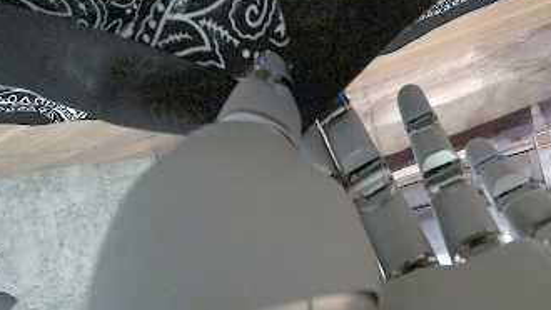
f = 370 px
Prompt: Depth-wise, the surface at (x=421, y=84) or the surface at (x=526, y=45): which comes first?
A. the surface at (x=526, y=45) B. the surface at (x=421, y=84)
Response: A

Prompt: between the surface at (x=550, y=50) and the surface at (x=69, y=257) which is further from camera
A. the surface at (x=69, y=257) B. the surface at (x=550, y=50)
Response: A

Prompt: Give me the range from the camera to the surface at (x=498, y=139).
A. 60.8 cm B. 645.7 cm C. 133.7 cm D. 293.8 cm
Response: A

Prompt: Give the 3D distance separating the surface at (x=421, y=84) and the surface at (x=526, y=45).
A. 40.9 cm B. 59.0 cm C. 28.3 cm D. 19.6 cm
Response: D

Prompt: How far into the scene is the surface at (x=520, y=14), counting from the camera?
A. 46.7 cm B. 31.7 cm
Response: A

